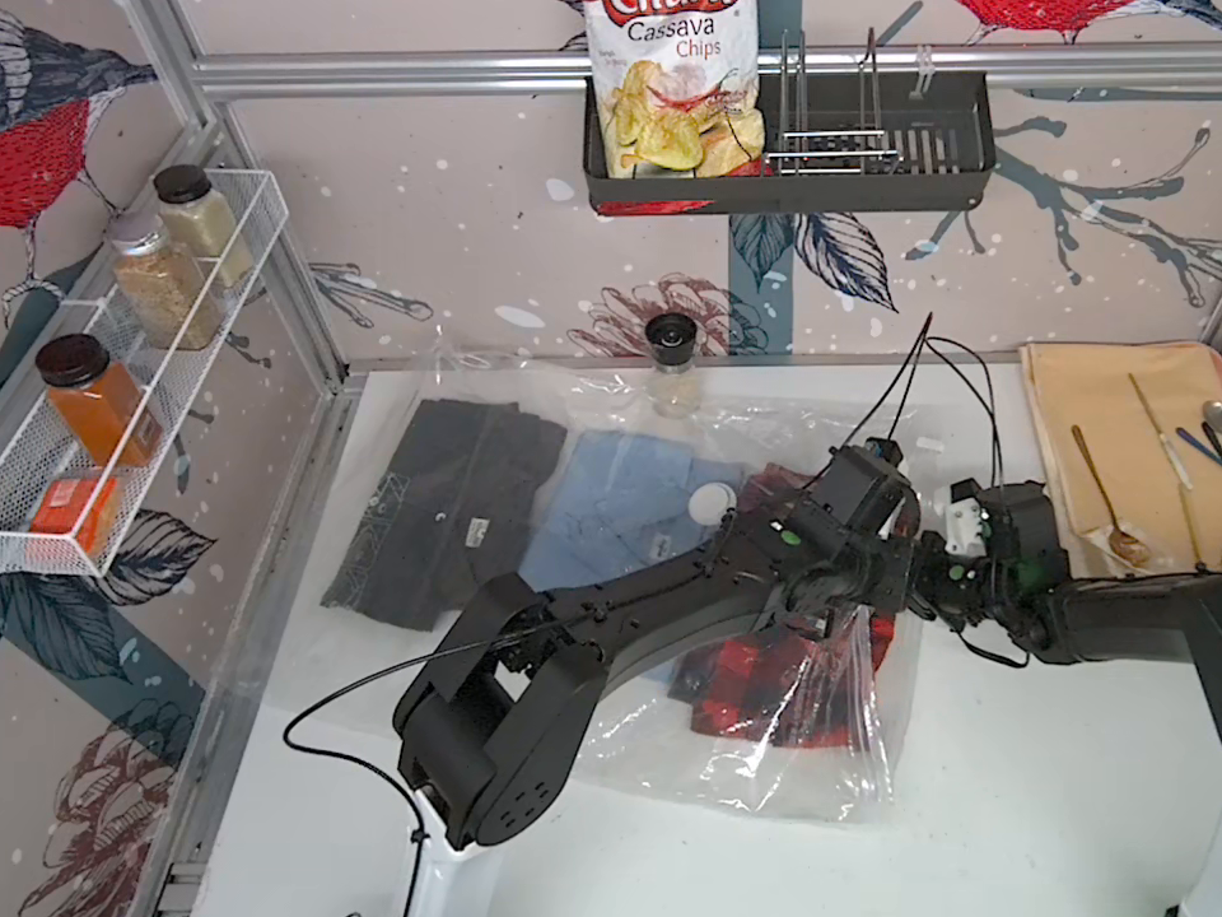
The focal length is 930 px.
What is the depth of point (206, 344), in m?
0.82
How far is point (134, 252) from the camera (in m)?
0.75
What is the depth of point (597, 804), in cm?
85.7
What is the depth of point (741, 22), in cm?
83.9
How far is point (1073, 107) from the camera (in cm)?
103.4
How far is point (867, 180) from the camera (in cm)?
93.5
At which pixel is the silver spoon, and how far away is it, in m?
(1218, 418), 1.154 m
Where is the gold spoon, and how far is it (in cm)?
(1078, 446), 114.2 cm
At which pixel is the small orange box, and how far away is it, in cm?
(61, 508), 67.9 cm
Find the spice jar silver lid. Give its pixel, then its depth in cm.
(167, 301), 77.5 cm
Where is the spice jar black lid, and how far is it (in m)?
(196, 218), 0.820 m
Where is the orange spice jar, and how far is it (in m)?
(94, 395), 0.673 m
